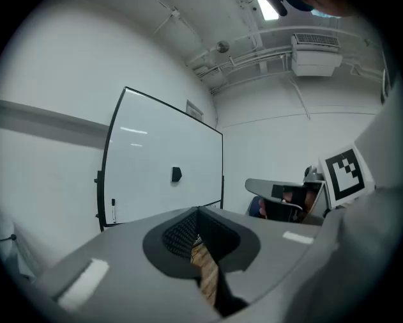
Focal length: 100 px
Between the spot at (233, 189) and the marker seen at (113, 205), the lens is nearest to the marker seen at (113, 205).
Of the spot at (283, 200) and the spot at (191, 72), nearest the camera position is the spot at (283, 200).
The camera sees the spot at (124, 100) at a depth of 45.3 centimetres.
The picture puts the spot at (269, 95) at a depth of 153.9 centimetres.
The estimated distance from the marker seen at (113, 205) to the spot at (215, 202) is 97.9 centimetres.
The spot at (180, 81) is at a depth of 117.4 centimetres.
Along the camera's viewing axis, the spot at (215, 202) is 108.3 centimetres out.
Measured point to point, the spot at (191, 72) and the spot at (180, 81) are 59.0 centimetres apart.
